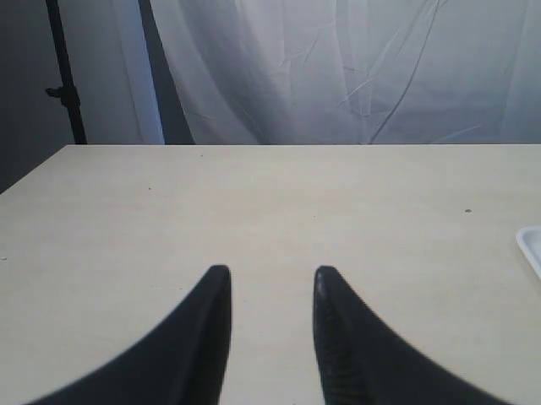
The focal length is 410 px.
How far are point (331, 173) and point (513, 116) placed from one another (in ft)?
1.322

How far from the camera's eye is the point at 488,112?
76.3 cm

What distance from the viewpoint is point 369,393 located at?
6.2cm

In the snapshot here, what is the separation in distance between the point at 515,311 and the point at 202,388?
1.192ft

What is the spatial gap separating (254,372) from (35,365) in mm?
173

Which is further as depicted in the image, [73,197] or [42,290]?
[73,197]

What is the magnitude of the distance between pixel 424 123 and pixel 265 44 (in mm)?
334

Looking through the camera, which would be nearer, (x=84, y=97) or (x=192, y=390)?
(x=192, y=390)

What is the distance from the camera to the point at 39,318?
0.373 m

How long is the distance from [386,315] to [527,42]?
1.910ft

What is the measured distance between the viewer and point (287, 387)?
0.303 m

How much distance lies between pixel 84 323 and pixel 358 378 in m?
0.358

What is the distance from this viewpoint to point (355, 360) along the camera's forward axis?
72 millimetres

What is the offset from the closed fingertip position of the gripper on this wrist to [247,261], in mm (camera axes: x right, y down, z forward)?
(-25, 49, 311)

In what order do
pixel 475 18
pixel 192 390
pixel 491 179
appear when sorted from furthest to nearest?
1. pixel 475 18
2. pixel 491 179
3. pixel 192 390

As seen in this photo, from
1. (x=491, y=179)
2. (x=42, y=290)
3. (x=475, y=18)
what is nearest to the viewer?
(x=42, y=290)

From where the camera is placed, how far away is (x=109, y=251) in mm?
454

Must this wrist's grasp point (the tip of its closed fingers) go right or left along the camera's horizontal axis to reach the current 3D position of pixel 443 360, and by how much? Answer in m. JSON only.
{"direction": "right", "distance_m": 0.130}

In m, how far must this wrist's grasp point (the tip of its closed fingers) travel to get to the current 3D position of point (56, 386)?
0.278

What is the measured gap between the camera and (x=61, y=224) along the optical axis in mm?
505

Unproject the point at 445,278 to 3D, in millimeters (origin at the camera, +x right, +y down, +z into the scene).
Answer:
(167, 89, 397)

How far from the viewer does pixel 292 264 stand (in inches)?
16.64

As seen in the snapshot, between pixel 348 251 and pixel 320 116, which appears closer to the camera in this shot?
pixel 348 251

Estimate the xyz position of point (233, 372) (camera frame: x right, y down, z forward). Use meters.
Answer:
(-0.027, 0.143, 0.317)

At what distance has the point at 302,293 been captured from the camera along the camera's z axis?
386 mm

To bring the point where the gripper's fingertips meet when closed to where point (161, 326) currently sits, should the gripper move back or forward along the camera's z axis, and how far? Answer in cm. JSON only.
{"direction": "back", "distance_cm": 3.6}

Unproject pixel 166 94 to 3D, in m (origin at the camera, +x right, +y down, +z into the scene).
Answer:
(-0.231, -0.201, 0.935)
